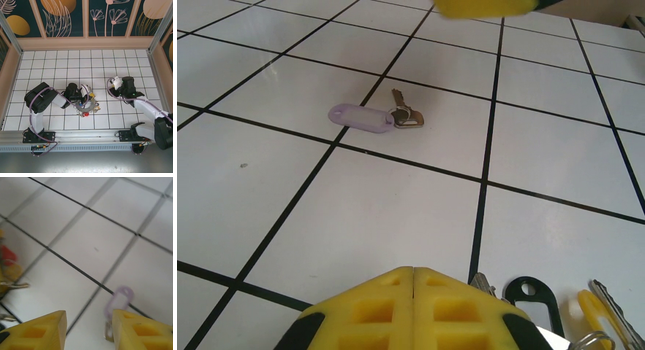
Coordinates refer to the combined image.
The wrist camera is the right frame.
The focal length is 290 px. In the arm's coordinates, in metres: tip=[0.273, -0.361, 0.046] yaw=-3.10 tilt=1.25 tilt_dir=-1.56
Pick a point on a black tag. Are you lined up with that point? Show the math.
Black tag: pixel (528, 293)
Spot straight below the gripper: (405, 322)
Offset right in the picture ≈ 0.058 m
Offset up in the picture ≈ 0.015 m
Picture right, in the arm's axes = (cos(yaw), sin(yaw)) = (cos(-3.10), sin(-3.10)) = (-0.999, -0.042)
Picture up, in the arm's axes = (-sin(yaw), cos(yaw)) = (0.042, -0.999)
Move = offset right × picture right + offset up × picture up = 0.058 × (-0.999, -0.042) + 0.015 × (0.042, -0.999) = (-0.057, -0.017) m
Target = tip + move = (0.273, -0.361) + (-0.057, -0.017) = (0.216, -0.378) m
Distance to move = √((-0.057)² + (-0.017)²) = 0.059 m
Lined up (within 0.02 m)? 0.059 ≥ 0.02, so no
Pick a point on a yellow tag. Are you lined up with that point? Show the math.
Yellow tag: pixel (588, 316)
Spot straight below the gripper: (405, 322)
Offset right in the picture ≈ 0.079 m
Offset up in the picture ≈ 0.004 m
Picture right, in the arm's axes = (cos(yaw), sin(yaw)) = (cos(-3.10), sin(-3.10)) = (-0.999, -0.042)
Picture up, in the arm's axes = (-sin(yaw), cos(yaw)) = (0.042, -0.999)
Move = offset right × picture right + offset up × picture up = 0.079 × (-0.999, -0.042) + 0.004 × (0.042, -0.999) = (-0.079, -0.007) m
Target = tip + move = (0.273, -0.361) + (-0.079, -0.007) = (0.194, -0.368) m
Distance to move = √((-0.079)² + (-0.007)²) = 0.079 m
Lined up (within 0.02 m)? 0.079 ≥ 0.02, so no
